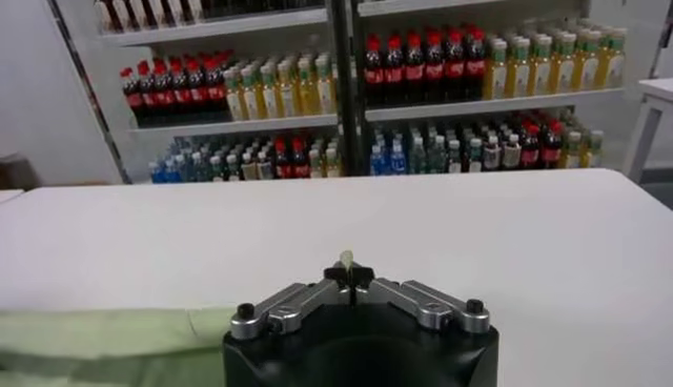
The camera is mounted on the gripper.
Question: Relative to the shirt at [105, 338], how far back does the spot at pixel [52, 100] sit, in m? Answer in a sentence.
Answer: Behind the shirt at [105, 338], at a greater camera distance, sits the spot at pixel [52, 100], by 1.779 m.

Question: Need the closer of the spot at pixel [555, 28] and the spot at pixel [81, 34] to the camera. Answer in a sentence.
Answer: Of the spot at pixel [555, 28] and the spot at pixel [81, 34], nearest the camera position is the spot at pixel [555, 28].

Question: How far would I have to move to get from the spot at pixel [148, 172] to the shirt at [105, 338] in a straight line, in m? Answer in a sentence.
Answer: As the crow flies, the spot at pixel [148, 172] to the shirt at [105, 338] is 1.398 m.

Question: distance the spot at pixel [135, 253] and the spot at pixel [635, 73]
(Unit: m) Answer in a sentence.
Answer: The estimated distance from the spot at pixel [635, 73] to the spot at pixel [135, 253] is 1.487 m.

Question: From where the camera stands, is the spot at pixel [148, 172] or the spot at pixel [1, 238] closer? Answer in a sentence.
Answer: Of the spot at pixel [148, 172] and the spot at pixel [1, 238], the camera is closer to the spot at pixel [1, 238].

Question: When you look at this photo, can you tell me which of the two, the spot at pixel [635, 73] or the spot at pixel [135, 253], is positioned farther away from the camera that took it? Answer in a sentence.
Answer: When the spot at pixel [635, 73] and the spot at pixel [135, 253] are compared by camera distance, the farther is the spot at pixel [635, 73].

